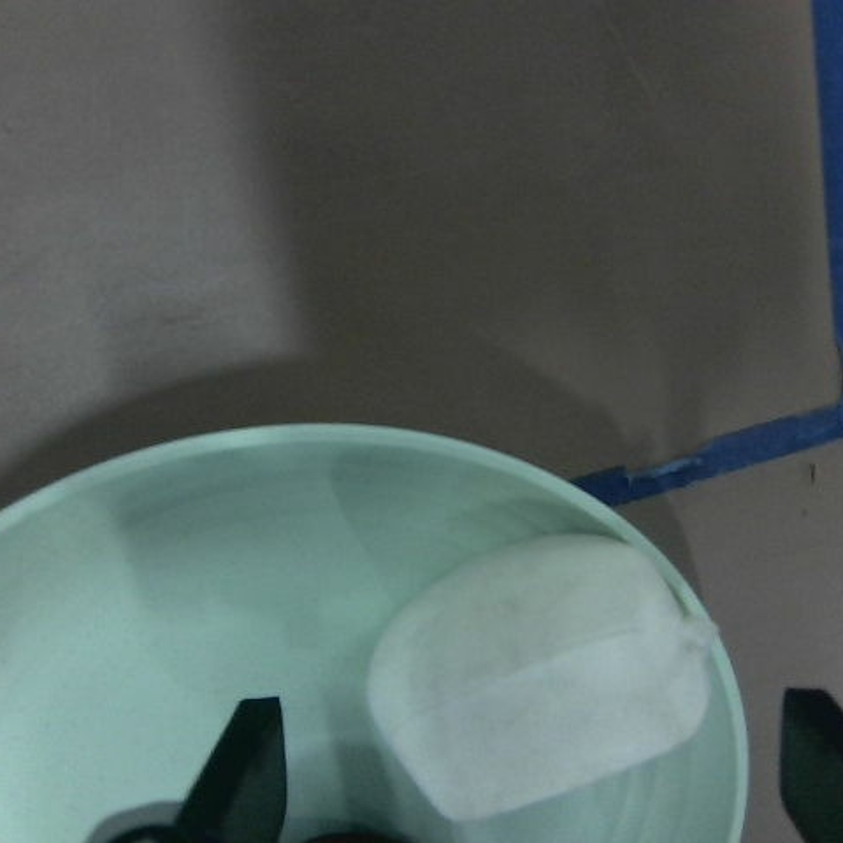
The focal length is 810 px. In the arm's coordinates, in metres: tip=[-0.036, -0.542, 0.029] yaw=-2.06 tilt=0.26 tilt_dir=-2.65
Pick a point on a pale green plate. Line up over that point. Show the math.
Pale green plate: at (81, 641)
Where the gripper would land: (526, 716)
Error right in the image ≈ -0.086 m
Error up in the image ≈ 0.013 m
Image right, in the arm's axes = (cos(yaw), sin(yaw)) = (cos(-2.06), sin(-2.06)) = (-0.470, -0.883)
Image up, in the arm's axes = (-sin(yaw), cos(yaw)) = (0.883, -0.470)
Move = error right * image right + error up * image up = -0.086 * (-0.470, -0.883) + 0.013 * (0.883, -0.470) = (0.052, 0.070) m
Goal = tip + move = (-0.036, -0.542) + (0.052, 0.070) = (0.016, -0.472) m
Distance to move = sqrt(0.052^2 + 0.070^2) = 0.087 m
Lined up before the move (within 0.02 m)? 0.087 >= 0.02, so no
